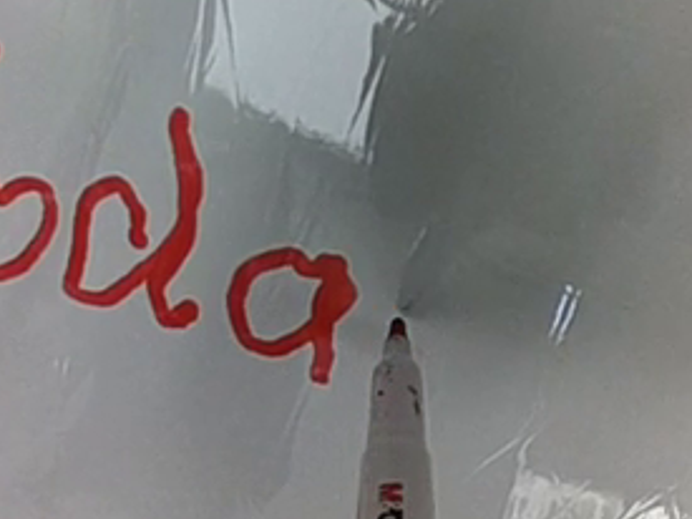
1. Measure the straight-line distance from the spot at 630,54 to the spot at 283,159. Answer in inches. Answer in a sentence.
The spot at 283,159 lies at a distance from the spot at 630,54 of about 2.5 in.
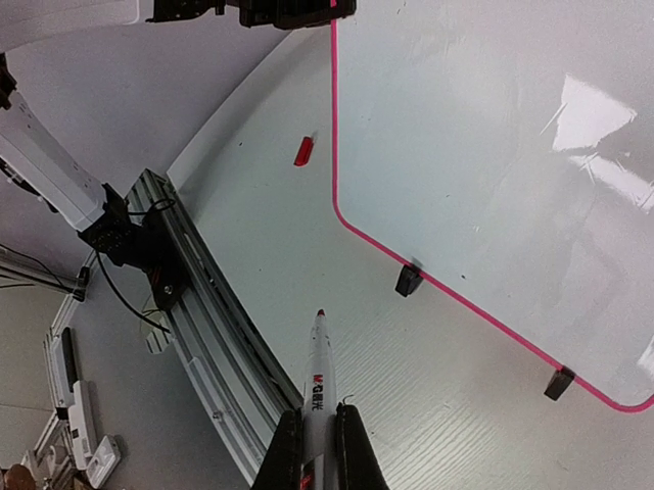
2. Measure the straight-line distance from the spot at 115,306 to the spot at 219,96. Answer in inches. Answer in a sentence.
The spot at 219,96 lies at a distance from the spot at 115,306 of about 17.4 in.
